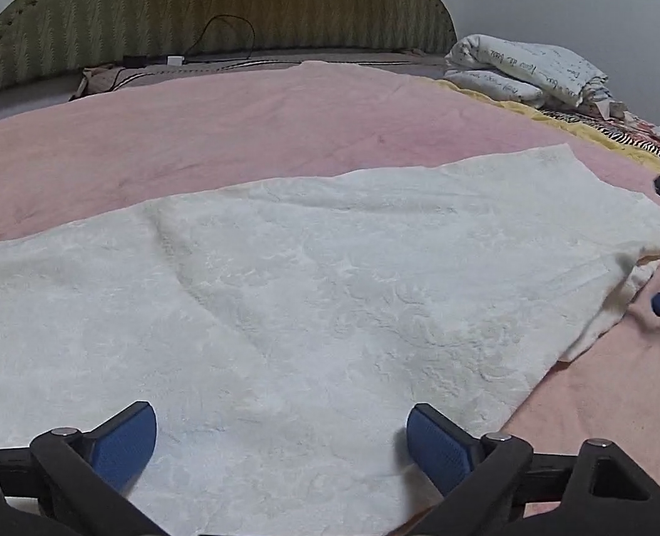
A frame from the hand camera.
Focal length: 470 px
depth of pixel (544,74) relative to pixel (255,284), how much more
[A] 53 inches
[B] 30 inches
B

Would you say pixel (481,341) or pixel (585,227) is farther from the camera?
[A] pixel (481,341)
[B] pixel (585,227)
B

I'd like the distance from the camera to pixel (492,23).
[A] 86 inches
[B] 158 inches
A

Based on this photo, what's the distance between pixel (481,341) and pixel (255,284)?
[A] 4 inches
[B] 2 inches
A

